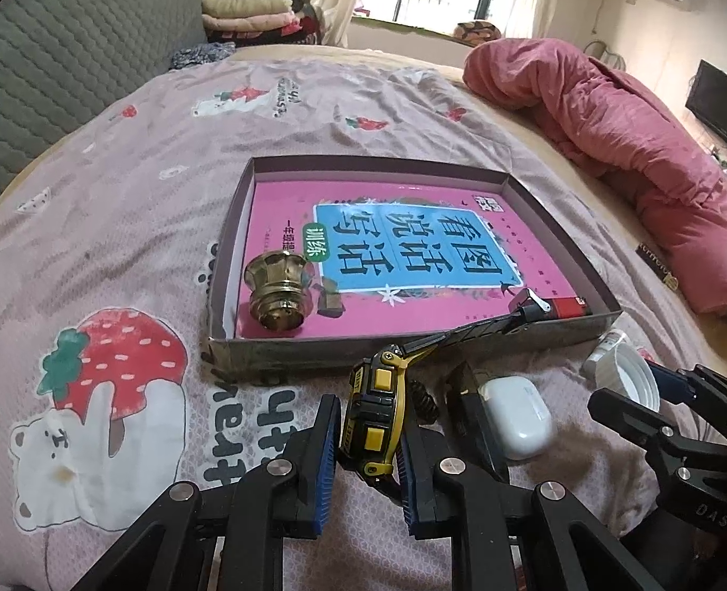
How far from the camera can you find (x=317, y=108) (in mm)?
492

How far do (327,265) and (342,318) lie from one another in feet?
0.171

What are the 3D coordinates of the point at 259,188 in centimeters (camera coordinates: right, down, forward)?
(-10.5, -11.0, 30.7)

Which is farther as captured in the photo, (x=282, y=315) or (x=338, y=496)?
(x=282, y=315)

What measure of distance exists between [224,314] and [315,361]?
0.204 ft

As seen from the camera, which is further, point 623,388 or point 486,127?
point 486,127

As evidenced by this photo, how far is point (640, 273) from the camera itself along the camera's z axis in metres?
0.323

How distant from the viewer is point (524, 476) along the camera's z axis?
0.155 metres

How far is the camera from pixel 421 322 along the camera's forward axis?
0.215 meters

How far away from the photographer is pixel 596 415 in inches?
5.14

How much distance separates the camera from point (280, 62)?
741 mm

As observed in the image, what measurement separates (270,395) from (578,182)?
0.720 m

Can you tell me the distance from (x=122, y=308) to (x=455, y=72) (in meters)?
1.692

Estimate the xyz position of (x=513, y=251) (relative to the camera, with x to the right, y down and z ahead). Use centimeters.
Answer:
(14.4, -4.4, 29.0)

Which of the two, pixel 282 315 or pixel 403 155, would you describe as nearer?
pixel 282 315

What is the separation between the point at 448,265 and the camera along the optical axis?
25.9 cm

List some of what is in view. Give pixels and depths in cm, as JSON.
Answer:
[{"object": "small red pack", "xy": [572, 306], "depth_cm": 23.0}, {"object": "pink book", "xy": [428, 232], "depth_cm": 28.5}, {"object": "white earbud case", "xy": [516, 418], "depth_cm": 16.9}, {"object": "bed", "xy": [163, 179], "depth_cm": 30.2}, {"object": "brass knob", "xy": [275, 296], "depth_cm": 17.4}, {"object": "shallow grey box", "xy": [304, 351], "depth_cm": 16.6}]

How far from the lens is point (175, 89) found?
535 millimetres
